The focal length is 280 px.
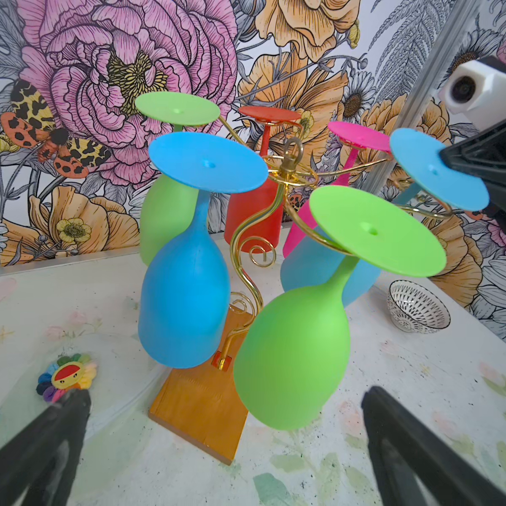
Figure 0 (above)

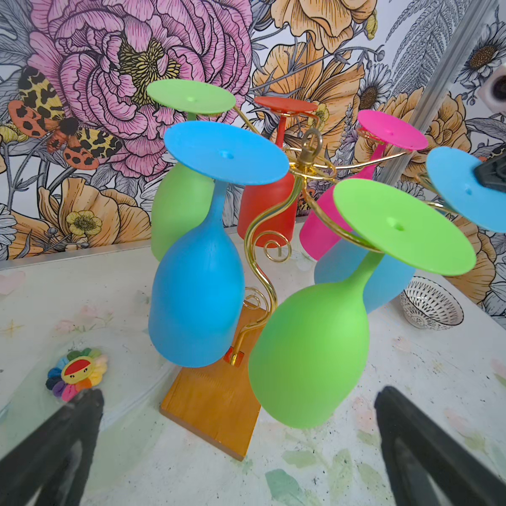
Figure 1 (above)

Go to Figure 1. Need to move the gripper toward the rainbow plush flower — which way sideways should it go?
left
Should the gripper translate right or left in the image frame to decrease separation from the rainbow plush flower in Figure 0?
left
